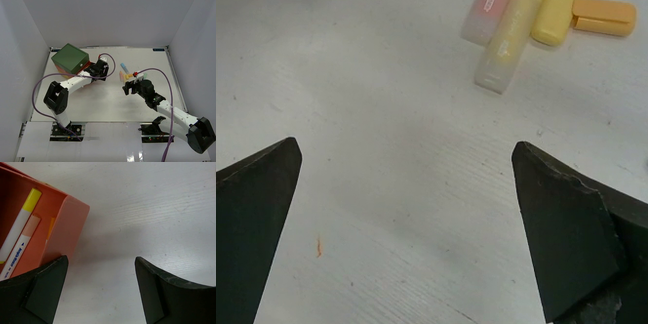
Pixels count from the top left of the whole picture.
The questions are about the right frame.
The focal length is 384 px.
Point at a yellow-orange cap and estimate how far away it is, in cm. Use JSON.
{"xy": [601, 16], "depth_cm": 26.5}
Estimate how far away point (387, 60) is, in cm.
29.5
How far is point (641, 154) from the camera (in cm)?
25.2
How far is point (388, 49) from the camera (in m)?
0.30
